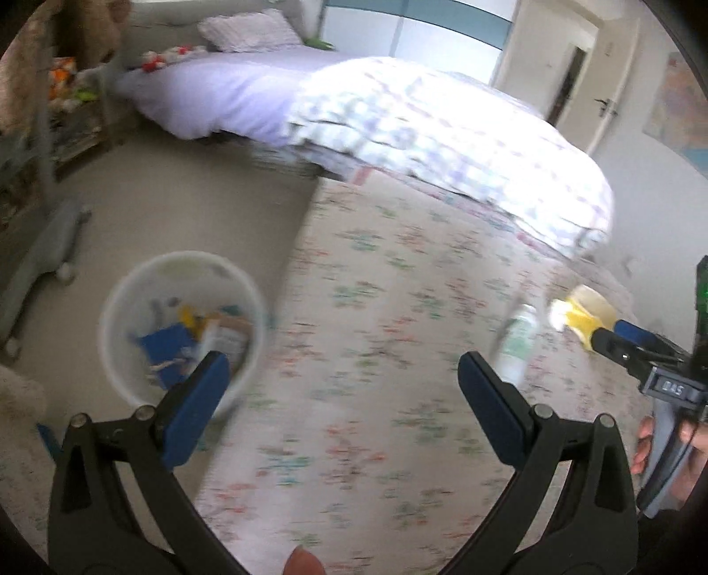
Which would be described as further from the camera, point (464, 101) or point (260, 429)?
point (464, 101)

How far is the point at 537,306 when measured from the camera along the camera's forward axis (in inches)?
12.83

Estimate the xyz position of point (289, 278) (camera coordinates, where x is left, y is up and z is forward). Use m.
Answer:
(0.059, 0.000, 0.294)

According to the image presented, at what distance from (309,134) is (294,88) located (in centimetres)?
19.8

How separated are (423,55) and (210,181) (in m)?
2.043

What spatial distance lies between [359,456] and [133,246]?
795mm

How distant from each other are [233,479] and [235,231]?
0.675 m

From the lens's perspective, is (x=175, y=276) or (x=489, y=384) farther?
(x=175, y=276)

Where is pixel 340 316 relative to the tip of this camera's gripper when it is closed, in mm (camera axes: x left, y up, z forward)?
(2, -1, 128)

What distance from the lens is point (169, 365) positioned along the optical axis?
27.5 cm

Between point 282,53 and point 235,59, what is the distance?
1.528ft

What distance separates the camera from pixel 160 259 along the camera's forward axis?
10.23 inches

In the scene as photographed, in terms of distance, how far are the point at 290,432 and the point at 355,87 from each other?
518mm

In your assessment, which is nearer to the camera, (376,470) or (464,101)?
(376,470)

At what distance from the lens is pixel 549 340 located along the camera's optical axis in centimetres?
29.1

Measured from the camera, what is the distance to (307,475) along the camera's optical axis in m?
0.164

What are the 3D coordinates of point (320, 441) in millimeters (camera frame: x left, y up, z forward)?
(18, -127, 184)

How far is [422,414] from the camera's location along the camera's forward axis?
0.694 feet

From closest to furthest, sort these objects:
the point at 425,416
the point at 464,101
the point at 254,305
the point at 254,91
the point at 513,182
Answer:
the point at 425,416 < the point at 254,305 < the point at 513,182 < the point at 464,101 < the point at 254,91

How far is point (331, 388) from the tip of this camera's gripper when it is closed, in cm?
10.1

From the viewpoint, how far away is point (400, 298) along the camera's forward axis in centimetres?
28.7

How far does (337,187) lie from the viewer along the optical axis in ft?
1.181

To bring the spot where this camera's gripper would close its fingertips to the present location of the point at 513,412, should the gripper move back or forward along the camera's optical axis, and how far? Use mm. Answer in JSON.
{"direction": "back", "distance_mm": 67}

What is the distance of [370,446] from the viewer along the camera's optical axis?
188 mm

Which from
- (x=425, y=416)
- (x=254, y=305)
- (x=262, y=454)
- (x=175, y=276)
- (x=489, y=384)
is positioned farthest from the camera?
(x=175, y=276)

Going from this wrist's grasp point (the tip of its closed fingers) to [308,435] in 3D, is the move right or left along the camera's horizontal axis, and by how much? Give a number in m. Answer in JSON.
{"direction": "left", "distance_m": 0.027}

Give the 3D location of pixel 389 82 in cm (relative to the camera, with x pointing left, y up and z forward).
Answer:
(-8.9, 37.4, 41.8)
